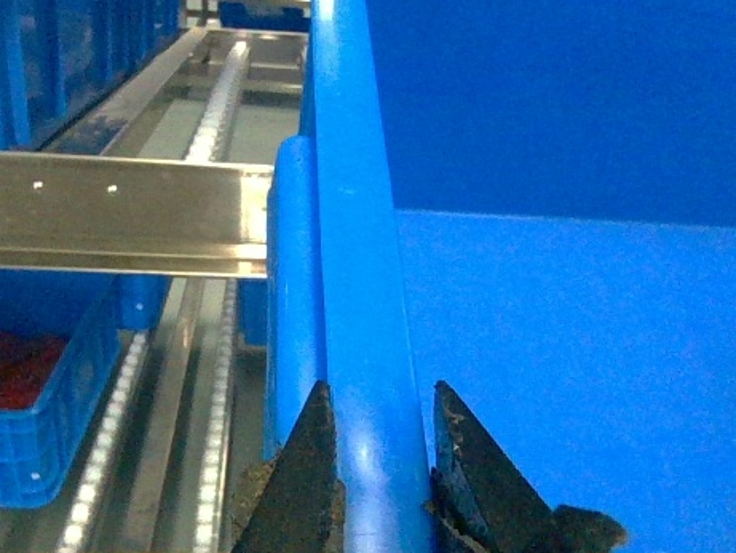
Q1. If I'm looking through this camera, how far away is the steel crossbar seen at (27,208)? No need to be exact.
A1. Roughly 47 cm

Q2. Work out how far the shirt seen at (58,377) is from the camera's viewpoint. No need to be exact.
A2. I can't tell, because I don't see any shirt.

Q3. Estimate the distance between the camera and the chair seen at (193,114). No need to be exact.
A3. I can't spot any chair.

